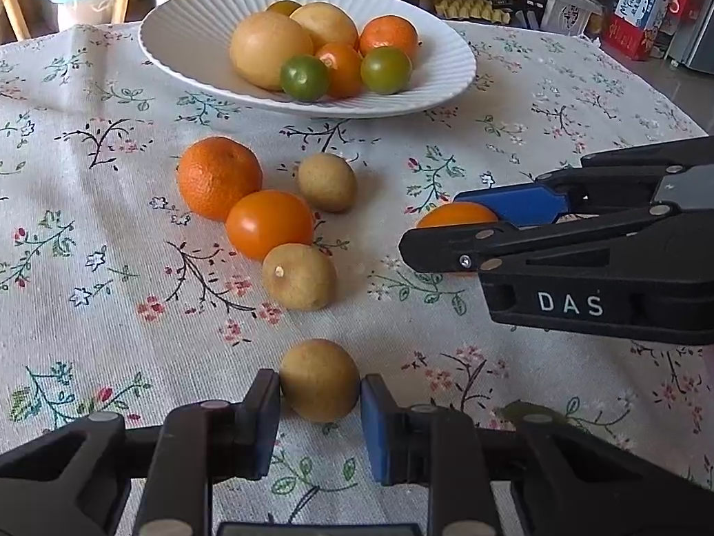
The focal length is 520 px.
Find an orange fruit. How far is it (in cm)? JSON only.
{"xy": [269, 223], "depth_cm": 19.8}
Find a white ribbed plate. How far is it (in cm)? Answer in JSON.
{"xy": [197, 32], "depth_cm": 30.7}
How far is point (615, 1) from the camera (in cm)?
149.7
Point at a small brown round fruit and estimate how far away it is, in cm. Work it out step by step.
Position in the image: (319, 379)
Endpoints: (313, 338), (328, 423)
Apparent span = √((328 - 313)² + (423 - 338)²) = 86 px
Actual span ≈ 2.6 cm
Distance = focal length · actual span / apparent span = 520 · 2.6 / 86 = 15.7 cm
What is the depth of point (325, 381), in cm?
14.6
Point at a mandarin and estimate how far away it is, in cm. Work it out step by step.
Position in the image: (219, 177)
Endpoints: (185, 202), (248, 147)
Apparent span = √((248 - 185)² + (202 - 147)²) = 84 px
Actual span ≈ 3.6 cm
Distance = focal length · actual span / apparent span = 520 · 3.6 / 84 = 22.3 cm
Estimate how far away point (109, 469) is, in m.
0.081
